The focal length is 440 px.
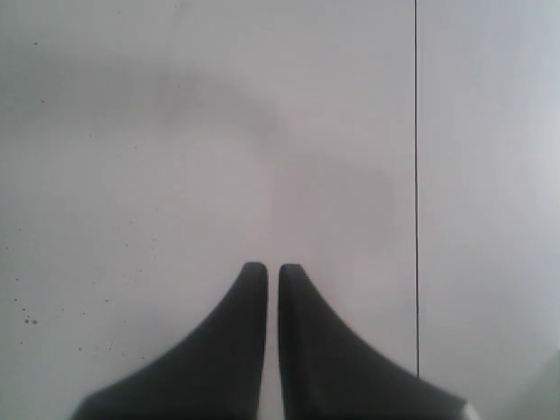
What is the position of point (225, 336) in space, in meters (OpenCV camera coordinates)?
(-0.009, 0.022, 0.079)

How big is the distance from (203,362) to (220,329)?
0.01 metres

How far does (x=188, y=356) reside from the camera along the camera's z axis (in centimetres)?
7.1

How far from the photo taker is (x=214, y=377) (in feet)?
0.21

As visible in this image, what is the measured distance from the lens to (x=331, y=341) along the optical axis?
78 millimetres

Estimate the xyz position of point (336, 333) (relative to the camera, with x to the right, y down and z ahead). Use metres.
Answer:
(0.010, 0.022, 0.082)

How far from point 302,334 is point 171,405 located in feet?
0.10

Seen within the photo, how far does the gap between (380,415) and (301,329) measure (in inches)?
1.20

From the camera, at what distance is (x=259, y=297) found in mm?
97

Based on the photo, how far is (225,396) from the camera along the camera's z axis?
0.189ft

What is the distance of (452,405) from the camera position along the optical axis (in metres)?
0.06

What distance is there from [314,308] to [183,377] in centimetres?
3.5

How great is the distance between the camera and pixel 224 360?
0.07 meters

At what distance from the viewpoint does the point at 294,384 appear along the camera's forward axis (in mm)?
70

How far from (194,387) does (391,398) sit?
2.5 centimetres

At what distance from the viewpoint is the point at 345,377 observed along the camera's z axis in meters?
0.07

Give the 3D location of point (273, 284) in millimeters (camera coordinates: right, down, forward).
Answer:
(-2, 18, 109)

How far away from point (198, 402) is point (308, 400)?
0.045 feet
